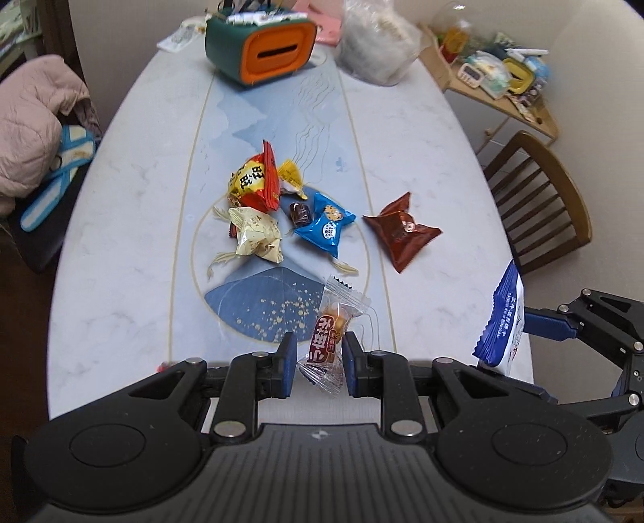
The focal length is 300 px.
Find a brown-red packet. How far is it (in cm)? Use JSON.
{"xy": [400, 231], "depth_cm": 41.5}
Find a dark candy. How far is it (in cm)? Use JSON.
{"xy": [300, 212], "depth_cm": 40.4}
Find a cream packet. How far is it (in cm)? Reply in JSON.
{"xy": [257, 237], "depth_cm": 35.7}
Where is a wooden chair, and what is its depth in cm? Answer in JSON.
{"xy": [539, 197], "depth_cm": 87.1}
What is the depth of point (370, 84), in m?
0.635
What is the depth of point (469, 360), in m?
0.415
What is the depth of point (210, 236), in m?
0.395
